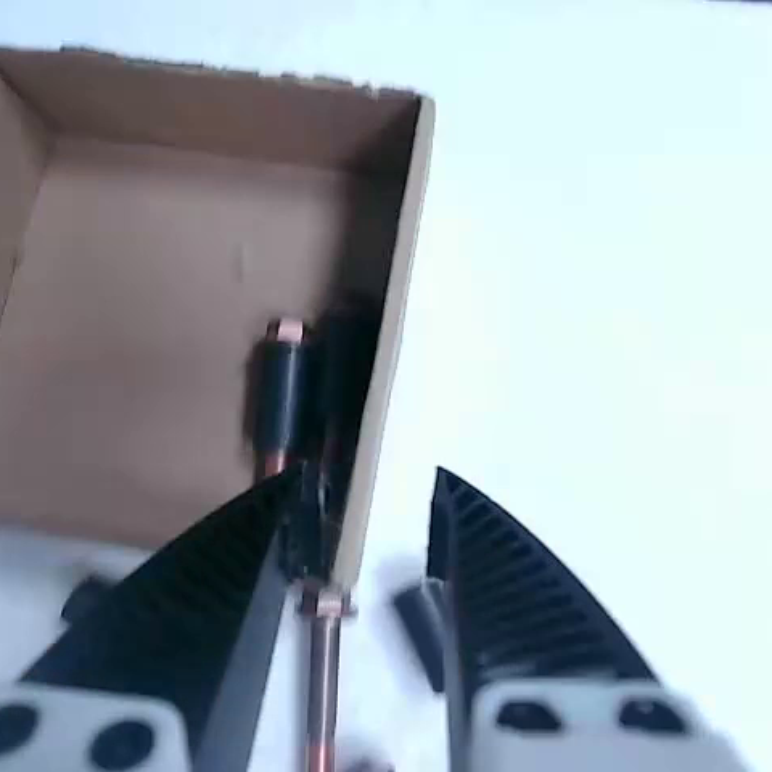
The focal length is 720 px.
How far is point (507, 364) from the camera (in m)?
0.256
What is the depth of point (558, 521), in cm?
24.4
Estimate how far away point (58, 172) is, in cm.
28.0
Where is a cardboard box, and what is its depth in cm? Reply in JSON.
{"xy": [121, 213], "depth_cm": 27.5}
